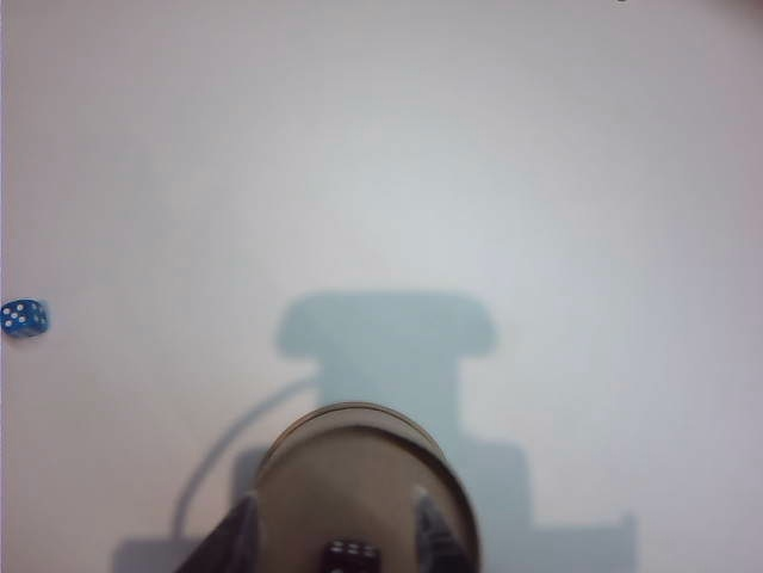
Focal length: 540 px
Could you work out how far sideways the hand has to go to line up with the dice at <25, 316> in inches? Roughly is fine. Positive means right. -5
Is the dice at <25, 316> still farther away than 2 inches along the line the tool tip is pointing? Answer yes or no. Yes.
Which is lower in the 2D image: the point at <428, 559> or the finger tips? The point at <428, 559>.
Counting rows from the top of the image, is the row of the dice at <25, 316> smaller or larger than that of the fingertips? Smaller.
